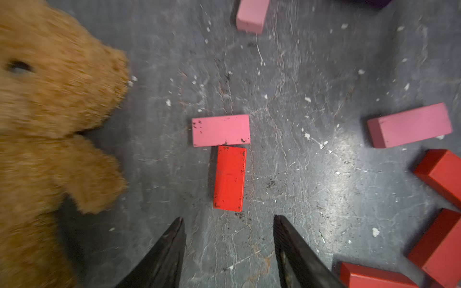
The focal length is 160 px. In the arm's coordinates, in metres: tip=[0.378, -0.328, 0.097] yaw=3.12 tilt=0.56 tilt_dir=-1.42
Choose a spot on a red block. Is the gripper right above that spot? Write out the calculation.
Red block: pixel (229, 178)
Spot straight below the gripper: (237, 197)
Gap right in the image ≈ -0.008 m
Gap up in the image ≈ 0.019 m
Image right, in the arm's axes = (cos(yaw), sin(yaw)) = (cos(3.12), sin(3.12)) = (-1.000, 0.022)
Image up, in the arm's axes = (-sin(yaw), cos(yaw)) = (-0.022, -1.000)
Move = gap right × image right + gap up × image up = -0.008 × (-1.000, 0.022) + 0.019 × (-0.022, -1.000) = (0.008, -0.019) m
Target = tip + move = (0.378, -0.328) + (0.008, -0.019) = (0.386, -0.347) m
Distance to move = √(0.008² + (-0.019)²) = 0.021 m
Lined up (within 0.02 m)? 0.021 ≥ 0.02, so no
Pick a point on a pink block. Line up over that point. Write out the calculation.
Pink block: pixel (220, 130)
Spot straight below the gripper: (237, 197)
Gap right in the image ≈ -0.016 m
Gap up in the image ≈ 0.064 m
Image right, in the arm's axes = (cos(yaw), sin(yaw)) = (cos(3.12), sin(3.12)) = (-1.000, 0.022)
Image up, in the arm's axes = (-sin(yaw), cos(yaw)) = (-0.022, -1.000)
Move = gap right × image right + gap up × image up = -0.016 × (-1.000, 0.022) + 0.064 × (-0.022, -1.000) = (0.015, -0.064) m
Target = tip + move = (0.378, -0.328) + (0.015, -0.064) = (0.393, -0.392) m
Distance to move = √(0.015² + (-0.064)²) = 0.066 m
Lined up to begin with (within 0.02 m)? 0.066 ≥ 0.02, so no
